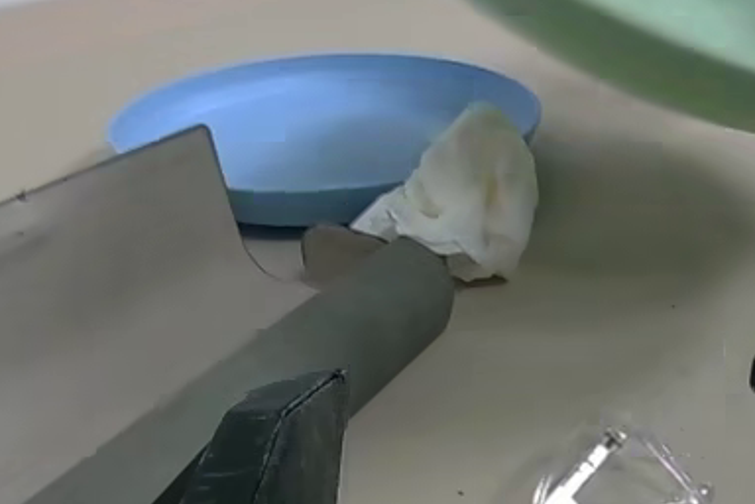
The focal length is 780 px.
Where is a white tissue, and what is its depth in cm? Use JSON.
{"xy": [466, 201], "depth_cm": 25.4}
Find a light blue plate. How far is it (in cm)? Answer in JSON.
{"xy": [313, 132], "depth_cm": 38.5}
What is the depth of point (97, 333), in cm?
22.5
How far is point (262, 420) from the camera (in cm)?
8.0
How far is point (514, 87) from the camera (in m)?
0.382
